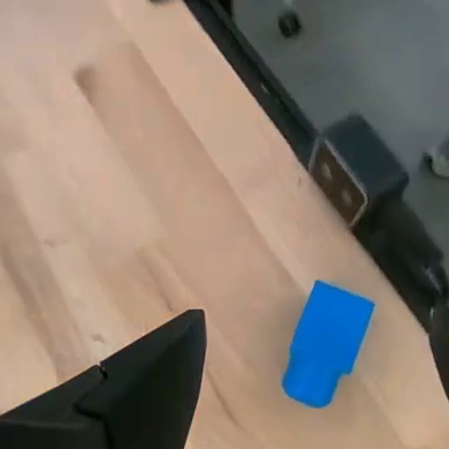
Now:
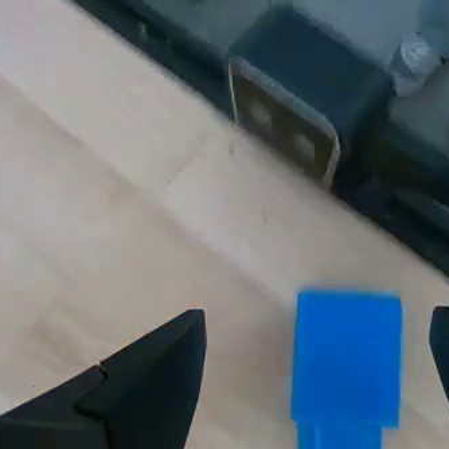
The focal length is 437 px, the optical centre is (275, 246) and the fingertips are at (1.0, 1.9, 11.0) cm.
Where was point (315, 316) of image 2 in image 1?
[320, 300]
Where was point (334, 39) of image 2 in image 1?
[385, 149]
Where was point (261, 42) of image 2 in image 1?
[341, 135]
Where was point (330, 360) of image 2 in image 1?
[321, 325]
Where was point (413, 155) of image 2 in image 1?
[407, 226]
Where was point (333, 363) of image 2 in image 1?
[322, 327]
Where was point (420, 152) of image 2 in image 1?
[412, 226]
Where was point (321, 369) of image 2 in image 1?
[315, 328]
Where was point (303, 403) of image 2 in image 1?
[298, 345]
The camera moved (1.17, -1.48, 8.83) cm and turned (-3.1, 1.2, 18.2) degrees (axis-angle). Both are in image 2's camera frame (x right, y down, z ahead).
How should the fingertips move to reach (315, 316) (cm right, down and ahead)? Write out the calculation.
In image 1: (320, 300)
Lens distortion: small
With the camera's turn undone = (320, 300) rotated by (3.1, -1.2, -18.2) degrees = (322, 261)
Disparity in y = 261 - 316 = -55 px
Pixels from centre = 261 - 246 = 15 px
Depth = (focal length * move down - pixels from centre * move ahead) / disparity = (437 * (-1.48) - 15 * 8.83) / (-55) = (-646.76 - 132.45) / (-55) = -779.21 / (-55) = 14.2 cm
Right of the camera = (x - centre x) * depth / focal length = (315 - 275) * 14.2 / 437 = 1.3 cm
Down from the camera = (y - centre y) * depth / focal length = (316 - 246) * 14.2 / 437 = 2.3 cm
Offset = (right, down, depth) - fingertips = (1.3, 2.3, 14.2) - (1.0, 1.9, 11.0) = (0.3, 0.4, 3.2) cm
Is that point where the fingertips would close? no
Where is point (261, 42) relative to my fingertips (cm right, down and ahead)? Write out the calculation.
In image 1: (341, 135)
Lens distortion: small
With the camera's turn undone = (341, 135) rotated by (3.1, -1.2, -18.2) degrees = (291, 96)
Disparity in y = 96 - 42 = 54 px
Pixels from centre = 96 - 246 = -150 px
Depth = (focal length * move down - pixels from centre * move ahead) / disparity = (437 * (-1.48) - (-150) * 8.83) / 54 = (-646.76 - (-1324.5)) / 54 = 677.74 / 54 = 12.6 cm
Right of the camera = (x - centre x) * depth / focal length = (261 - 275) * 12.6 / 437 = -0.4 cm
Down from the camera = (y - centre y) * depth / focal length = (42 - 246) * 12.6 / 437 = -5.9 cm
Offset = (right, down, depth) - fingertips = (-0.4, -5.9, 12.6) - (1.0, 1.9, 11.0) = (-1.4, -7.8, 1.6) cm
Is that point where the fingertips would close? no
